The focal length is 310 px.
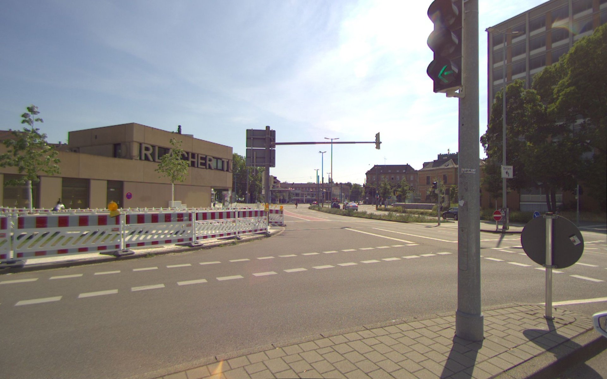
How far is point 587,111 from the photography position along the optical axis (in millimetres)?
30862

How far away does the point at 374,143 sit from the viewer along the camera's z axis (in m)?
22.6

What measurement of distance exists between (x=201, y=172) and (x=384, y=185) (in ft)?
153

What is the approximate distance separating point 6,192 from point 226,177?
19824 mm

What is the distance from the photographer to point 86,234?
13.9 metres

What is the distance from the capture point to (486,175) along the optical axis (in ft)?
115

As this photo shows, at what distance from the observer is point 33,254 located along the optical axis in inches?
275

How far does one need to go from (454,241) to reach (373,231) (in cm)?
1156

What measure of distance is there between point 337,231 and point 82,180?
19.3 meters

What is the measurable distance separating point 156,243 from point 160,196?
2079cm

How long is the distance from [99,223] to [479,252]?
10367 mm

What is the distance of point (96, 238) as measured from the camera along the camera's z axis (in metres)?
12.3

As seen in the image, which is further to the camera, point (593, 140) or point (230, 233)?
point (593, 140)

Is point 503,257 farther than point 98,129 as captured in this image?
No

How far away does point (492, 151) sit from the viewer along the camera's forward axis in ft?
141

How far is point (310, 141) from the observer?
2088 centimetres

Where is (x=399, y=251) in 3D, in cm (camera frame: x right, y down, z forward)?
(270, 166, 898)

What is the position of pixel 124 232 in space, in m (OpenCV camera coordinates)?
(-8.46, 1.82, 14.50)

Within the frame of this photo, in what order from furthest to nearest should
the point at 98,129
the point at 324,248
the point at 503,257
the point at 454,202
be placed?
1. the point at 98,129
2. the point at 324,248
3. the point at 503,257
4. the point at 454,202

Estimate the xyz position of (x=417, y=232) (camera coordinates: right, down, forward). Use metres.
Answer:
(5.36, 1.88, 15.00)

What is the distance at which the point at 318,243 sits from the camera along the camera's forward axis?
10.8 m

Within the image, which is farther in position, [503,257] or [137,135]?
[137,135]

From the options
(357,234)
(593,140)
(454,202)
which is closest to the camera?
(454,202)
